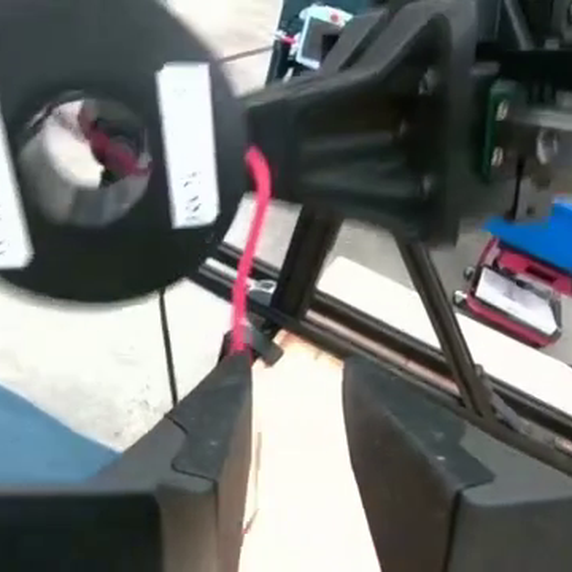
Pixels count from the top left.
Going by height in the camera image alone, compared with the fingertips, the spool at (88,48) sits higher.
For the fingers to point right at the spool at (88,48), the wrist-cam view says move up.
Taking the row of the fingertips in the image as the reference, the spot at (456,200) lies above it.
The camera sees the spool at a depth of 9 centimeters.
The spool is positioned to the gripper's left.
